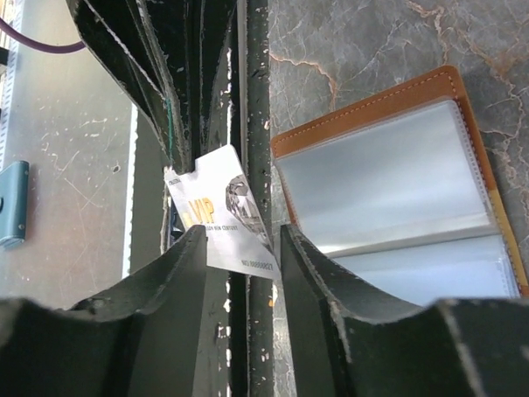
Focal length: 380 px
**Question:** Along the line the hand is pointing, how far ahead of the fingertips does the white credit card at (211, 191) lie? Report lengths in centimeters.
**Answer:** 2.0 cm

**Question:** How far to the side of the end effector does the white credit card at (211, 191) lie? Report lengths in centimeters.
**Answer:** 1.4 cm left

